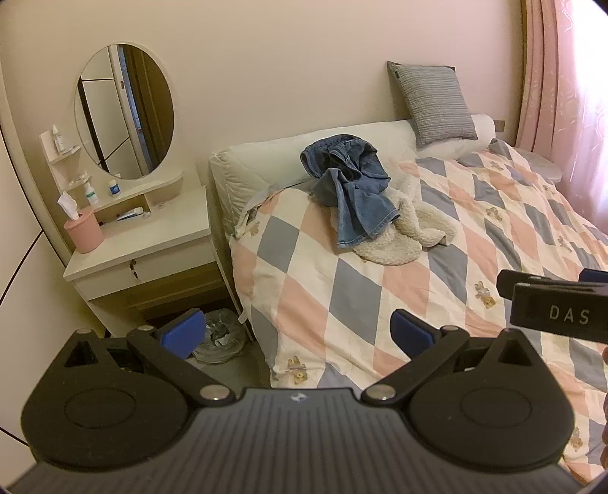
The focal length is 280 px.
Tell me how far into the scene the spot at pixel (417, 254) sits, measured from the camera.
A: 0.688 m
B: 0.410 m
A
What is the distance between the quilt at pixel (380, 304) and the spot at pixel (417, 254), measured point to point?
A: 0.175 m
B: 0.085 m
A
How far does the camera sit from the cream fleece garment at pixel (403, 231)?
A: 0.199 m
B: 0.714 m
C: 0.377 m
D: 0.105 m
B
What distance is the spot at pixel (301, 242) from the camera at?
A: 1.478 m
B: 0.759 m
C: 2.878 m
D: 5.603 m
B
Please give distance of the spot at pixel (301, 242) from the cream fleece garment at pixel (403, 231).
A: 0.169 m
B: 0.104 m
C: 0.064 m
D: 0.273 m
D
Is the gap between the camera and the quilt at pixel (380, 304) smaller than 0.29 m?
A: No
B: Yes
A
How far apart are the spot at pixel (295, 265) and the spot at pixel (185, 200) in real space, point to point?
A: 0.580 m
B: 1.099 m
A
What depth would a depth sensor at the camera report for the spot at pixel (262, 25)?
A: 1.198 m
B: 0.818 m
B
